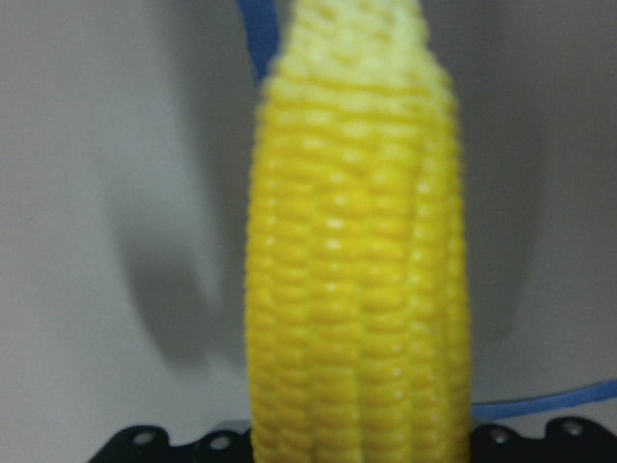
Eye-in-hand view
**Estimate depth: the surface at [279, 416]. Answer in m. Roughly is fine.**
Approximately 0.10 metres.

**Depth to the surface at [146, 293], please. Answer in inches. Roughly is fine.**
Approximately 6 inches.

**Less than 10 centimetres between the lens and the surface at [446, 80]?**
No.

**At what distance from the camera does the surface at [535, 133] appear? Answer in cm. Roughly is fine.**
Approximately 14 centimetres.

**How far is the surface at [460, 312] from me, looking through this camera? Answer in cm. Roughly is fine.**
Approximately 11 centimetres.

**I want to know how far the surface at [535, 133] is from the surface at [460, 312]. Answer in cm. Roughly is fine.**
Approximately 7 centimetres.

